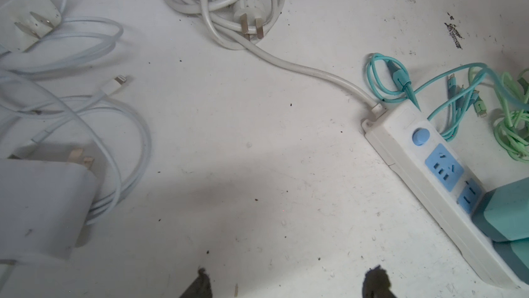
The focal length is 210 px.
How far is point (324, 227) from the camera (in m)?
0.183
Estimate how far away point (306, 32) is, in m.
0.250
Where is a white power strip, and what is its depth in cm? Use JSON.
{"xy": [405, 139], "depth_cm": 19.8}
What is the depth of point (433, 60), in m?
0.292
